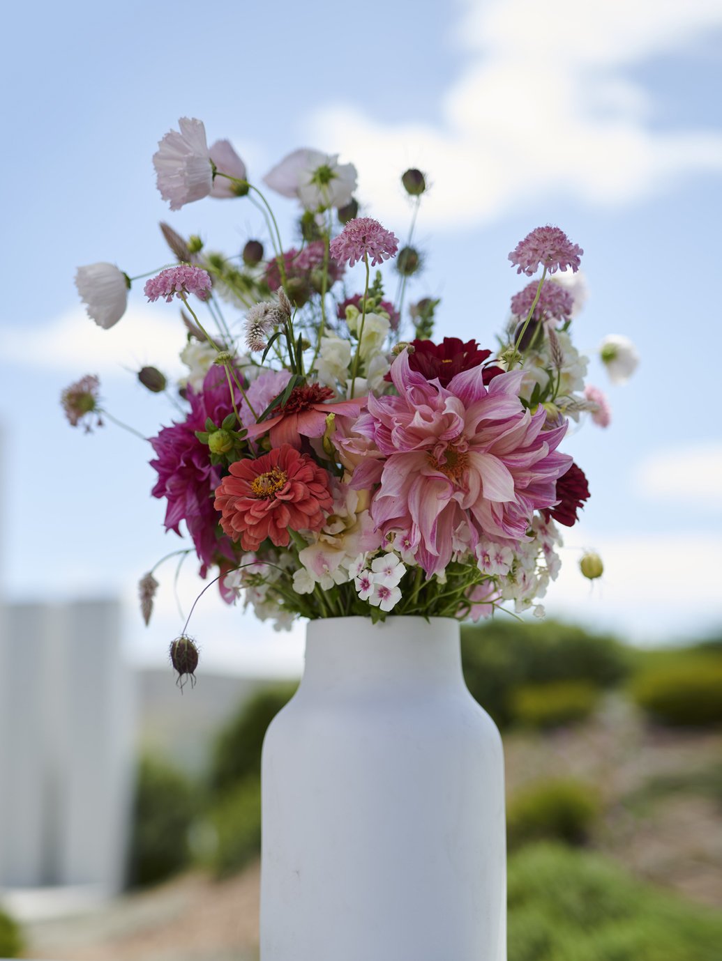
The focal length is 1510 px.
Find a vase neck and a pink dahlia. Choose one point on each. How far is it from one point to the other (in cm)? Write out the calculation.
Vase neck: pixel (381, 654), depth ≈ 100.1 cm
Pink dahlia: pixel (457, 460), depth ≈ 94.0 cm
Gap across the image ≈ 13.6 cm
Depth gap = 100.1 - 94.0 = 6.1 cm
Total distance = √(gap across the image² + depth gap²) = √(13.6² + 6.1²) = 14.9 cm
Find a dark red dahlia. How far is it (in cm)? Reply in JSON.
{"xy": [449, 359], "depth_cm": 97.0}
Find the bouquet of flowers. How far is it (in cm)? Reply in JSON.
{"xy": [355, 407], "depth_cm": 96.4}
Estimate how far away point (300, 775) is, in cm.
99.5
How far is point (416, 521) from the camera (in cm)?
92.6
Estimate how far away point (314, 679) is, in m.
1.03
